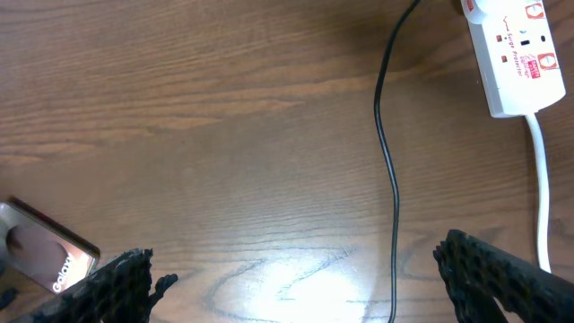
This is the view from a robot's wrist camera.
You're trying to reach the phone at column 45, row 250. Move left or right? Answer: Should be left.
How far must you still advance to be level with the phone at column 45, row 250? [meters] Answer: About 0.228 meters.
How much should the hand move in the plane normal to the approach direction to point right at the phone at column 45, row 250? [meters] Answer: The in-plane displacement from the gripper axis to the phone at column 45, row 250 amounts to 0.324 meters left and 0.201 meters down.
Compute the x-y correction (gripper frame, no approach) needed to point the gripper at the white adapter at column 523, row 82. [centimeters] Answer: To line the gripper up with the white adapter at column 523, row 82 in its own frame, it should move 24.2 centimeters right and 2.2 centimeters up.
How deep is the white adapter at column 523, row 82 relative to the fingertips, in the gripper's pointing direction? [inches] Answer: 9.1 inches along the approach axis.
